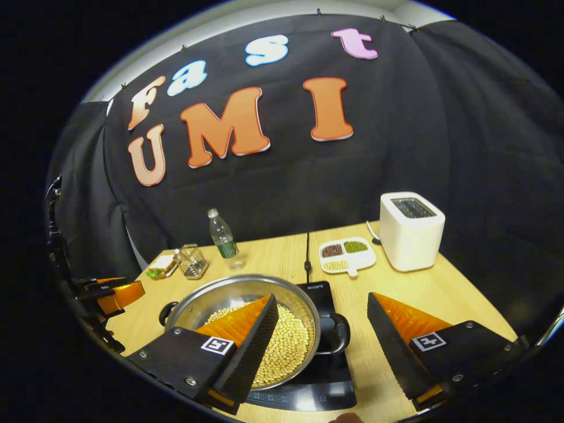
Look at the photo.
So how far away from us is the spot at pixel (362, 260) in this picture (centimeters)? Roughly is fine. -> Roughly 47 cm.
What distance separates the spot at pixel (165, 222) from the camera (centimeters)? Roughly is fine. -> Maybe 87 cm.
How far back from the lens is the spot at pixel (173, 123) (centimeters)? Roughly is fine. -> Close to 67 cm.
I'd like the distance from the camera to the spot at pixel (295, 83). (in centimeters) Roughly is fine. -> Somewhere near 58 cm.
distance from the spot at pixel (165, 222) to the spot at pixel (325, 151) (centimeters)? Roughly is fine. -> Around 88 cm.
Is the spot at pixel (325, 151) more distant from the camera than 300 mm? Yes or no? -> yes
